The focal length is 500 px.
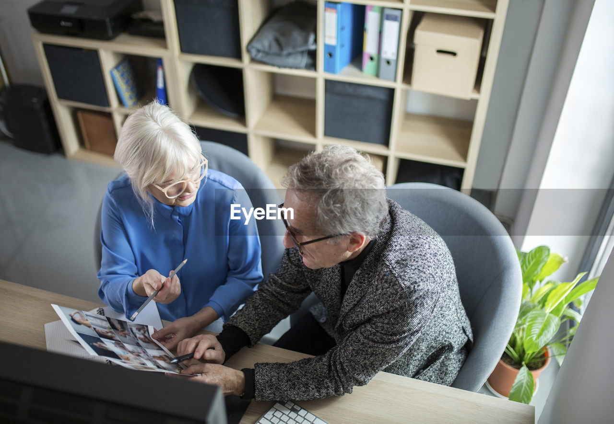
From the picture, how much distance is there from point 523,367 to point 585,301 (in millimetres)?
625

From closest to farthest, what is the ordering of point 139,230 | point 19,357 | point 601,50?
point 19,357 < point 139,230 < point 601,50

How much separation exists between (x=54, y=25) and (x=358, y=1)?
5.78 ft

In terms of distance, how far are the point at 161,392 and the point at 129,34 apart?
2861 mm

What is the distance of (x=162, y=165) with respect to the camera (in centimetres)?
133

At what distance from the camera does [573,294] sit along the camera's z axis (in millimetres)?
1801

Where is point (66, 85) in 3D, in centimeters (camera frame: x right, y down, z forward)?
(-147, -77, 306)

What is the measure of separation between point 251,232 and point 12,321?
68 cm

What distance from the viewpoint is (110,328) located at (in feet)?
3.76

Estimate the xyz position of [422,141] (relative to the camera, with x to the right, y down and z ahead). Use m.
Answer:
(0.63, -0.39, 2.74)

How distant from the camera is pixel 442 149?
8.79ft

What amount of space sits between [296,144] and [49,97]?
1.64 metres

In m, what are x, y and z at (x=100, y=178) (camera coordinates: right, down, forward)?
(-1.33, -0.22, 3.20)

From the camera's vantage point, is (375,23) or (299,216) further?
(375,23)

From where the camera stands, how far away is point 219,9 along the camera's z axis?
2.54 m

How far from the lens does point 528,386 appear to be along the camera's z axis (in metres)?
1.63

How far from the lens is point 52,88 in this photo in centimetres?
310

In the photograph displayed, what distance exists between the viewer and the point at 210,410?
498 millimetres

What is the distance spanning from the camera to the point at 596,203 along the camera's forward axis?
6.79 ft

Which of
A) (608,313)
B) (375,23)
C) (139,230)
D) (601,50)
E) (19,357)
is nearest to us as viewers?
(19,357)

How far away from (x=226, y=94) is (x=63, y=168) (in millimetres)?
1252

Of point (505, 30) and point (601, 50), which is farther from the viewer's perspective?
point (505, 30)
